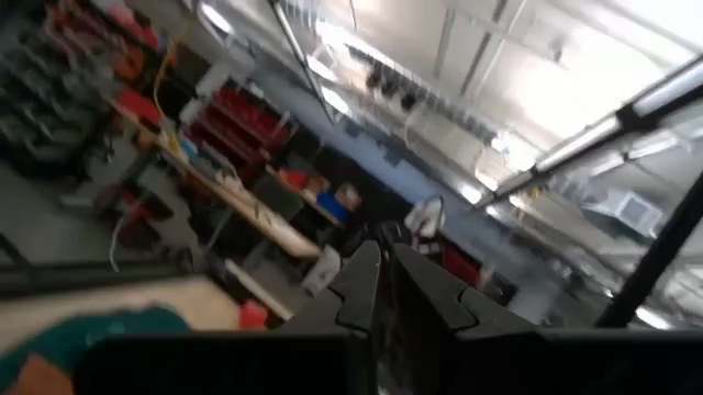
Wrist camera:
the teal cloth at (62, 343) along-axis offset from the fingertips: 193 mm
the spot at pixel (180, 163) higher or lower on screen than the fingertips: higher
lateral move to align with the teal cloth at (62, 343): 311 mm left
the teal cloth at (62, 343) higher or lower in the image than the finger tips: lower
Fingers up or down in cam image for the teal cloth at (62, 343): down
